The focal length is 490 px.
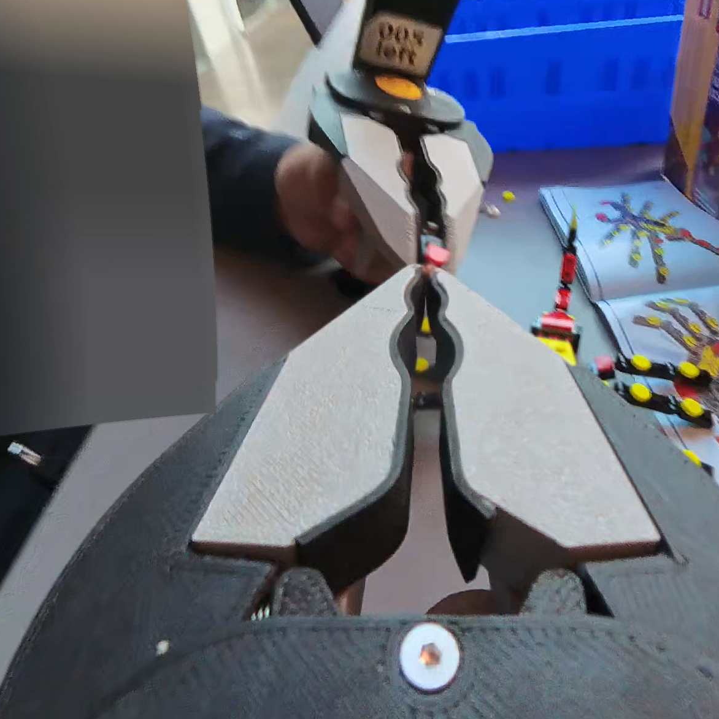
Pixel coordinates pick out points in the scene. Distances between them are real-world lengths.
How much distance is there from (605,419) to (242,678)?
0.06 meters

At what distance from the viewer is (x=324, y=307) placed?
0.32 metres

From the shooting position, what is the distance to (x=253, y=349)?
309 millimetres

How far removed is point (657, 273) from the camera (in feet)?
0.88

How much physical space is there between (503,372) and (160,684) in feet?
0.22

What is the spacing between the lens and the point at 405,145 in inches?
9.73

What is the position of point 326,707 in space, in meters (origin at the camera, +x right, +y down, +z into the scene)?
(-0.003, 0.032, 0.050)

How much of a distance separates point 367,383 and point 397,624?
0.146 feet

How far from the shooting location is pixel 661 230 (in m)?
0.29

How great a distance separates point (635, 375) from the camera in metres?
0.22

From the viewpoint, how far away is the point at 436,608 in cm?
18.6

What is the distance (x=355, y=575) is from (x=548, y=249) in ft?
0.98

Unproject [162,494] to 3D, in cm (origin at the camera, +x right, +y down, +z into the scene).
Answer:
(-2.7, 1.8, 7.7)

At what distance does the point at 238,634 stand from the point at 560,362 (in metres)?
0.07

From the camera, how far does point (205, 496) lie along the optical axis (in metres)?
0.08

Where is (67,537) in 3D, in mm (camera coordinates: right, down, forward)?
(-125, 75, 246)

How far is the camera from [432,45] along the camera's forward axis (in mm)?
248
